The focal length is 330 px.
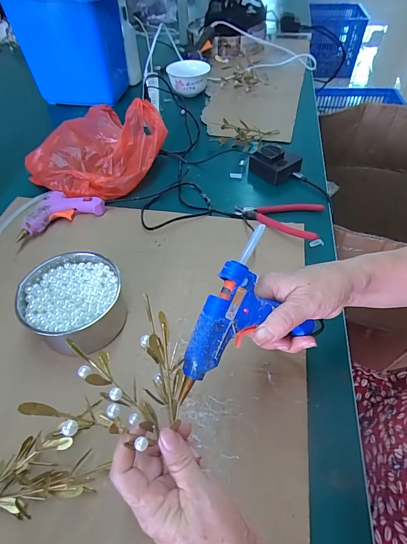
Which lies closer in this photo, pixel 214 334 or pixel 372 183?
pixel 214 334

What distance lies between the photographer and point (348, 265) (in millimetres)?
302

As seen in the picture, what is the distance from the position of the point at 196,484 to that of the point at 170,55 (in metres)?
1.241

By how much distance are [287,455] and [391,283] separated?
200 millimetres

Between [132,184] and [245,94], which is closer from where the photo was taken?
[132,184]

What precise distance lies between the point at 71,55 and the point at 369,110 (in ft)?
2.620

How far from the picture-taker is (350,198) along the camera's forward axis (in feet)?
3.385

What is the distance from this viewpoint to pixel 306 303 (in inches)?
10.95

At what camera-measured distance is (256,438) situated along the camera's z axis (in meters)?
0.335

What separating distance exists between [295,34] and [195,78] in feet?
1.966

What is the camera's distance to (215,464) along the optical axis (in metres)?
0.319

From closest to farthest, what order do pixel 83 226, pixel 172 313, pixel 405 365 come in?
pixel 172 313 < pixel 83 226 < pixel 405 365

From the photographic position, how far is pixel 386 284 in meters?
0.324

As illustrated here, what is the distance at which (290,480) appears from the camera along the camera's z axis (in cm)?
31.1

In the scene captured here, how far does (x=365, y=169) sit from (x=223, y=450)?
96.4cm

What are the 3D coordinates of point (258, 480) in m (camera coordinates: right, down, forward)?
(0.053, 0.199, 0.312)

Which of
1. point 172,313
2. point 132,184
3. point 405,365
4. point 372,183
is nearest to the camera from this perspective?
point 172,313

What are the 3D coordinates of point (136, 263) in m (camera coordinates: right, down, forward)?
(-0.102, -0.013, 0.495)

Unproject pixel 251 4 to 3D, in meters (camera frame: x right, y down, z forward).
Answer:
(0.175, -0.969, 1.179)

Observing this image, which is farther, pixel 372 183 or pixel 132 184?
pixel 372 183

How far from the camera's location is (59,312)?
0.394 meters

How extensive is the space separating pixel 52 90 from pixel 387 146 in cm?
96.3

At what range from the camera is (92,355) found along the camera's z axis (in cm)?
40.5
